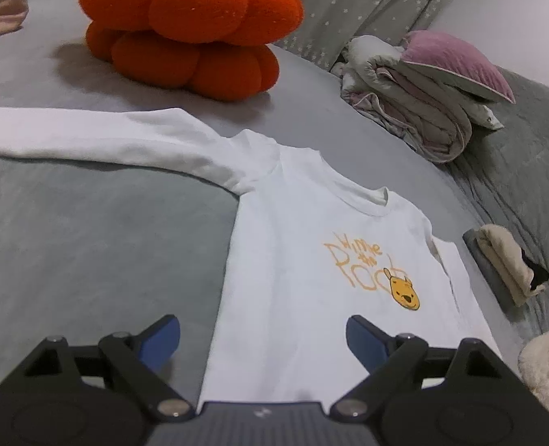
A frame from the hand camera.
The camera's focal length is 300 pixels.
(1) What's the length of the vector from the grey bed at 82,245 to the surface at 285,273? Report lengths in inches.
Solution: around 6.0 inches
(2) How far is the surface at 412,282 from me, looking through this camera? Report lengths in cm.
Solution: around 33.1 centimetres
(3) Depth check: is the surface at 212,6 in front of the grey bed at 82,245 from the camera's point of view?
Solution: no
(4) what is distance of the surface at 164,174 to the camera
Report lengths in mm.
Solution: around 256 millimetres
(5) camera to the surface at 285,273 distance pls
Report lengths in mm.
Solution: around 239 millimetres
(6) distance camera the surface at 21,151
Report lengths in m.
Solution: around 0.182 metres
